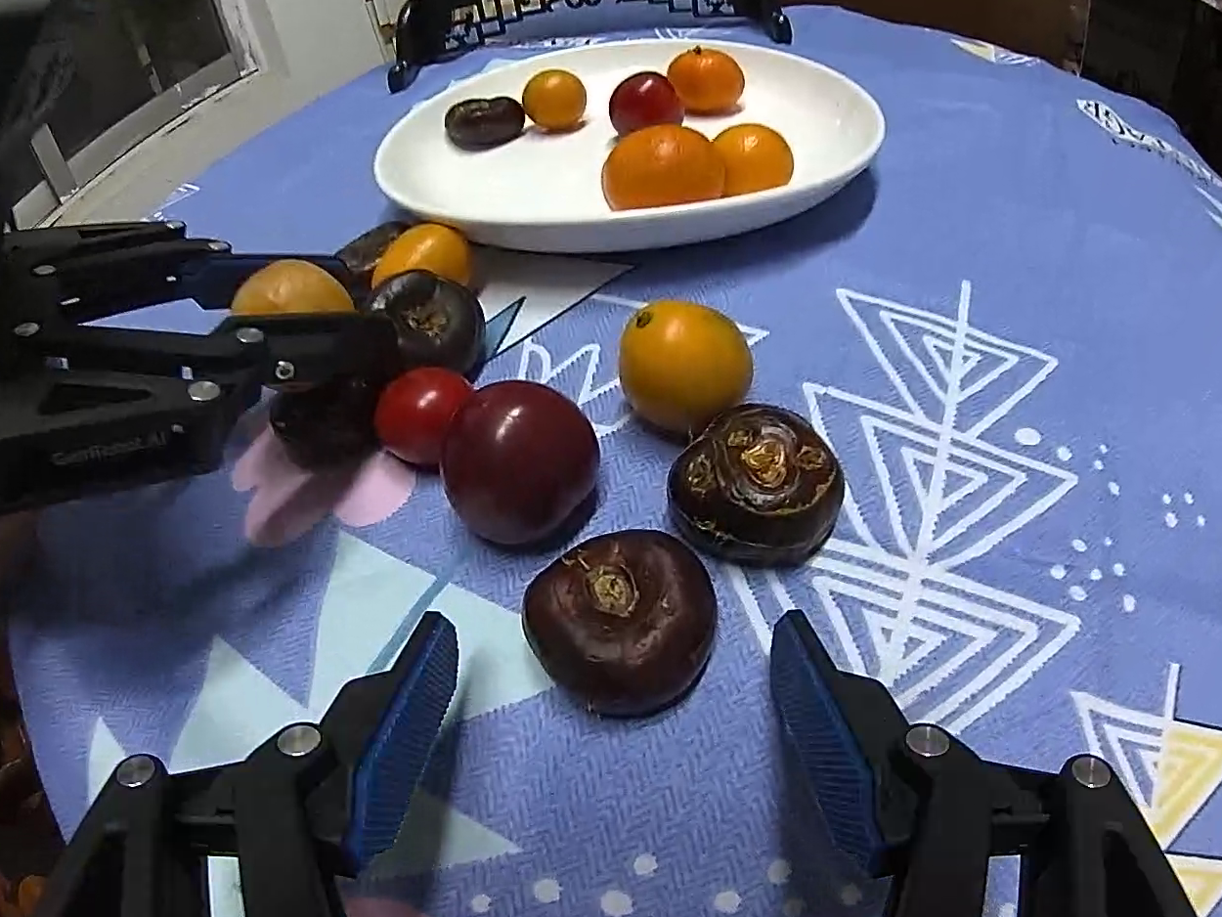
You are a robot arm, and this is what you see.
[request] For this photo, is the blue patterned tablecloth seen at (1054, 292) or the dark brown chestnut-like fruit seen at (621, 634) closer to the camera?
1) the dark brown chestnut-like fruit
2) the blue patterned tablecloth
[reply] 1
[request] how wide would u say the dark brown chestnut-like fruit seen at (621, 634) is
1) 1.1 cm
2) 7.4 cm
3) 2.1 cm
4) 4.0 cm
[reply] 4
